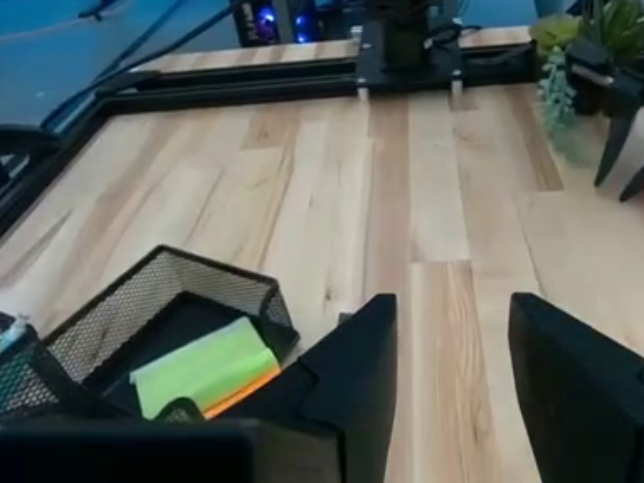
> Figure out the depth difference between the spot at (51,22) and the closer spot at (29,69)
79.4 centimeters.
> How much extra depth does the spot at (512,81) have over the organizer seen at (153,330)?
21.8 centimeters.
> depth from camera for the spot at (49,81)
336.5 centimeters.
